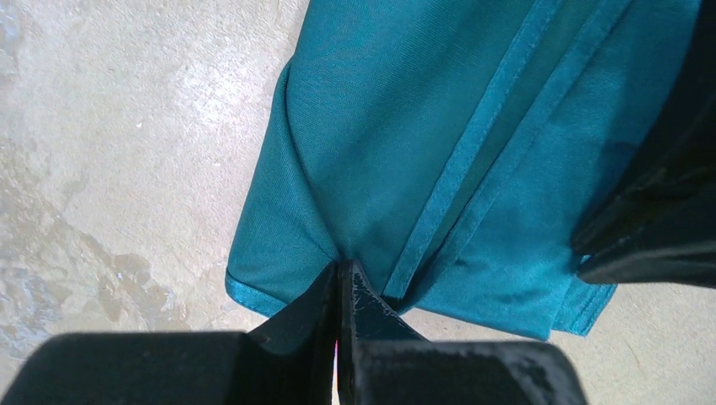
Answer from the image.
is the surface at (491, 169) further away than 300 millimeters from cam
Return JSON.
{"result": false}
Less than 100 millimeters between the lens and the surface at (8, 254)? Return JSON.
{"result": false}
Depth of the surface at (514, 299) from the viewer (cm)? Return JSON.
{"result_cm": 16.3}
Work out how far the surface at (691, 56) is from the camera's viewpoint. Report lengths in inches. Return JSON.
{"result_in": 3.8}
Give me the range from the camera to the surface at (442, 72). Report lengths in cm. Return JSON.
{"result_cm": 13.2}
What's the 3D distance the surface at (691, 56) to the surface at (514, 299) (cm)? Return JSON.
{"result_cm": 10.8}
